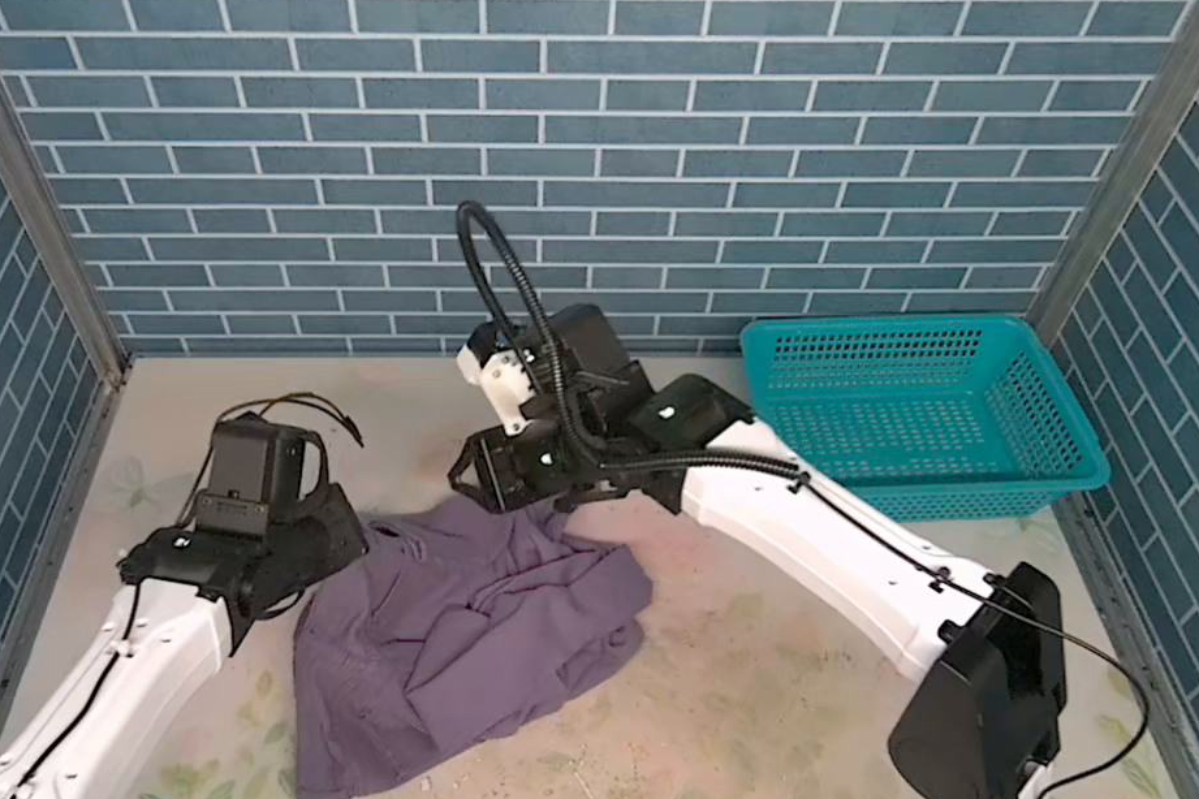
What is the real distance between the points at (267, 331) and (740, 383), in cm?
60.5
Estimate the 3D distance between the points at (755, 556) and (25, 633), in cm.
82.4
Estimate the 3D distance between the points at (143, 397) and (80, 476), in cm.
12.4
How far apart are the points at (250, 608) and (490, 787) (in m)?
0.379
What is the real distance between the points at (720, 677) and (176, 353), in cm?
81.6
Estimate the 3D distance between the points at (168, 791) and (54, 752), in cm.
45.8
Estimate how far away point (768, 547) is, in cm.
57.0
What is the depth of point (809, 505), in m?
0.568
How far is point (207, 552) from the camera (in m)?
0.599
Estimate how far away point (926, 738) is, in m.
0.523
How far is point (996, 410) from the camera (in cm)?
116.1
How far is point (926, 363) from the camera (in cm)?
116.5
